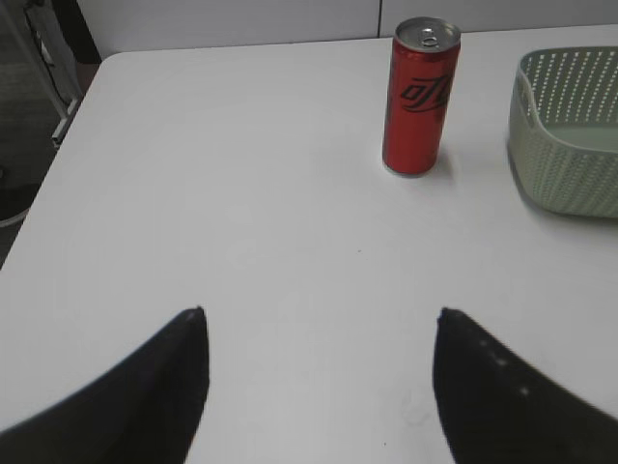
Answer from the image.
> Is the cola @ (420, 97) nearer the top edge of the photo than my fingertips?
yes
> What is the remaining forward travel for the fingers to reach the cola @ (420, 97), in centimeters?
roughly 32.4 cm
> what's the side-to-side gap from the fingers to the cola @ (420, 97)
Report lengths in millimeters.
right by 92 mm
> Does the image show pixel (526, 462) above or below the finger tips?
below
